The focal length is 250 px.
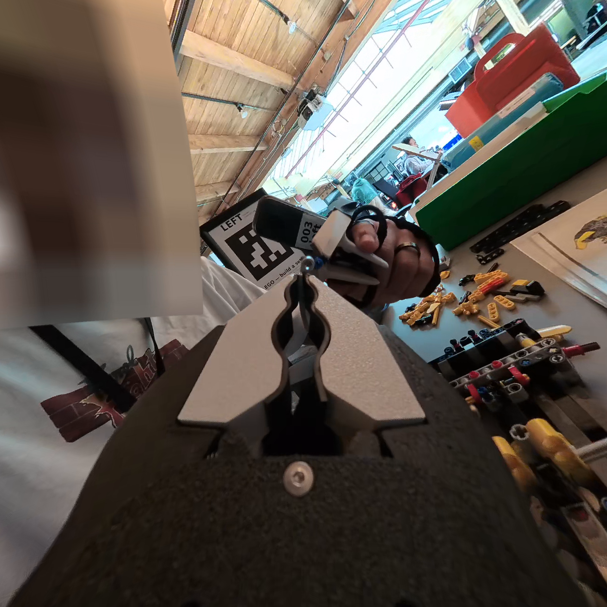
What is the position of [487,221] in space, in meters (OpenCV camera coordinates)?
(0.329, -0.147, 0.456)

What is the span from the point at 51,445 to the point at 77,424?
2.2 centimetres

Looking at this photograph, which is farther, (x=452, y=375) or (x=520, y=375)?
(x=452, y=375)

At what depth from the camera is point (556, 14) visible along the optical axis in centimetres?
393.0

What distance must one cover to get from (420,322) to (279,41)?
4917 mm

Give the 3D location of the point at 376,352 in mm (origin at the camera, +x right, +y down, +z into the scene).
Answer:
(24, 16, 84)

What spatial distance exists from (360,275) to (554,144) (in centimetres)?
42.8

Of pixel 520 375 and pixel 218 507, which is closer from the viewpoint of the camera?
pixel 218 507

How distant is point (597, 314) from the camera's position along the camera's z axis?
0.19 meters

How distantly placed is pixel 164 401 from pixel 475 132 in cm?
132.9

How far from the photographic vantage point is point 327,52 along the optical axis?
161.48 inches

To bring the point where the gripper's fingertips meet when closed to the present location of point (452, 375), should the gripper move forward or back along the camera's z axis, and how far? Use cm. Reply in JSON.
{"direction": "forward", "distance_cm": 5.6}

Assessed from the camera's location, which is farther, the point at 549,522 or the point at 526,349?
the point at 526,349

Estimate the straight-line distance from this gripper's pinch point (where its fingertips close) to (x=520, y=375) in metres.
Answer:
0.15

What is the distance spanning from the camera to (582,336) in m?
0.18

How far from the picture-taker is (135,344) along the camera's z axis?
1.017 ft

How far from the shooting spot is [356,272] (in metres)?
0.21

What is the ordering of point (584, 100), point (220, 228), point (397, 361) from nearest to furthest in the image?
1. point (397, 361)
2. point (584, 100)
3. point (220, 228)

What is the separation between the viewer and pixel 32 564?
19.3cm

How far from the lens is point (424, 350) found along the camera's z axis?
29.8cm

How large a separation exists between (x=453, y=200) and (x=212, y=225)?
603 mm

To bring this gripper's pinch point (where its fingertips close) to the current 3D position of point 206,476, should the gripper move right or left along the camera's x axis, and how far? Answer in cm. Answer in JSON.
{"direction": "left", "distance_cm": 1.8}

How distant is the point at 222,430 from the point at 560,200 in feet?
1.62

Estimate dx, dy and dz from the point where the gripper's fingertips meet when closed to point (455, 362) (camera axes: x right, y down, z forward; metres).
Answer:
(0.127, 0.064, 0.060)

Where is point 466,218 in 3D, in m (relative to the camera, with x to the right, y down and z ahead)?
(0.295, -0.154, 0.461)

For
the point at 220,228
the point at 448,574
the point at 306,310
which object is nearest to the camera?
the point at 448,574

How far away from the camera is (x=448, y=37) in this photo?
14.815 feet
